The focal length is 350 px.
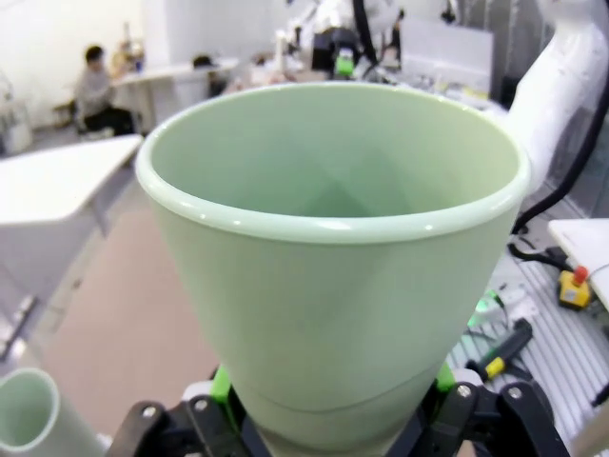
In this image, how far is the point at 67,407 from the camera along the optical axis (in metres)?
0.23

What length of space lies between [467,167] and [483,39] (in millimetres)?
1950

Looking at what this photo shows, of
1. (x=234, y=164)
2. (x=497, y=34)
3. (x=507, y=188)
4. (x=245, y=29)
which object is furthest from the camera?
(x=245, y=29)

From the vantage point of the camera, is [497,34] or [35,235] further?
[497,34]

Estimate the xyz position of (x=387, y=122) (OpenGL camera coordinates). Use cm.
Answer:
(2.8, 3.7, -11.0)

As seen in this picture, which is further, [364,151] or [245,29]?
[245,29]

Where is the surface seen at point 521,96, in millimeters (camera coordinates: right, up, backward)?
(358, 227, -463)

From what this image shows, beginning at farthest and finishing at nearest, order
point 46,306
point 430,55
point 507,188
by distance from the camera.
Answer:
1. point 430,55
2. point 46,306
3. point 507,188

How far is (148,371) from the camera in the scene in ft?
1.37

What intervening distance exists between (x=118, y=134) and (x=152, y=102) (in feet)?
1.85

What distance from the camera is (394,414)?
0.09 metres

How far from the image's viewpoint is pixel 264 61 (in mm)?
1905

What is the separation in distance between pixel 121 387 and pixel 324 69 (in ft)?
1.93

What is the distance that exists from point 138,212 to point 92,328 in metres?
0.34

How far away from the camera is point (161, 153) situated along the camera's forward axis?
0.08m

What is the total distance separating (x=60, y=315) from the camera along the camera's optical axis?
1514 mm

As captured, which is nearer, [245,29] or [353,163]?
[353,163]

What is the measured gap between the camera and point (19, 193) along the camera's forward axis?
0.89m

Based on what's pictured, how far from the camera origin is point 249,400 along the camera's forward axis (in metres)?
0.09

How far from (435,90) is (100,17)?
4150mm

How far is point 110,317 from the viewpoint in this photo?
19.28 inches

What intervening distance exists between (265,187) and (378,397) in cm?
7.7

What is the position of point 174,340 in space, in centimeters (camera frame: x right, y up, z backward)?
(-18.8, -15.3, -46.3)
